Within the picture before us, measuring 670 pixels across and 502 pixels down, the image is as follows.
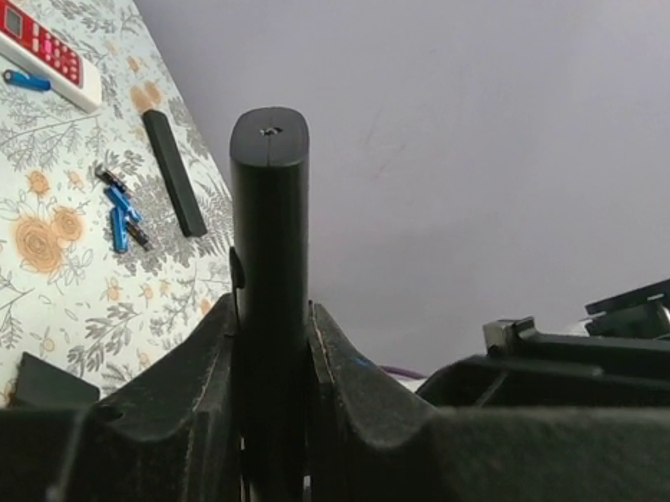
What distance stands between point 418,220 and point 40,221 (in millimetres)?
495

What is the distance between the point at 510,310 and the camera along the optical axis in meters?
0.780

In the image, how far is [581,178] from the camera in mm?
723

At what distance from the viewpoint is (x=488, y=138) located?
0.728 metres

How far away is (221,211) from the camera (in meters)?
0.705

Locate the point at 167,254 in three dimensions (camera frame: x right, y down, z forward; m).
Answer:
(-0.168, 0.003, 0.551)

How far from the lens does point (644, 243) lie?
28.85 inches

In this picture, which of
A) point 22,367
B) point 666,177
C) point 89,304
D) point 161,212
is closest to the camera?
point 22,367

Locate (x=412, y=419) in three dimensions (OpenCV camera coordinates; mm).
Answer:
(10, 22, 75)

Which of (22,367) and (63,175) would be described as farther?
(63,175)

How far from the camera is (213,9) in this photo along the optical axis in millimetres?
739

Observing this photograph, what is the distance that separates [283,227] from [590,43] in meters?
0.704

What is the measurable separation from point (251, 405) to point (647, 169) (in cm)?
72.7

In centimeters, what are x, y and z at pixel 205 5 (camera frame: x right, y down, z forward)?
(-17.4, -33.2, 73.9)

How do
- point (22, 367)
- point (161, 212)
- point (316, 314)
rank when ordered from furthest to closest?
point (161, 212), point (22, 367), point (316, 314)

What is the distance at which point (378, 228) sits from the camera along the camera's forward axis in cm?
78.4

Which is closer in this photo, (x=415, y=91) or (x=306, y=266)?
(x=306, y=266)

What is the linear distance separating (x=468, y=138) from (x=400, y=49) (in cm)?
14.1

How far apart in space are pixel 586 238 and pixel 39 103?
646 millimetres

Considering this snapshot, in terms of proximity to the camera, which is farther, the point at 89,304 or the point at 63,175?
the point at 63,175

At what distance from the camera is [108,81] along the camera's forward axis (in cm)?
57.1

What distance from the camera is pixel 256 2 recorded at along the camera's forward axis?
2.392ft

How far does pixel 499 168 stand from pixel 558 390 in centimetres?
60.1
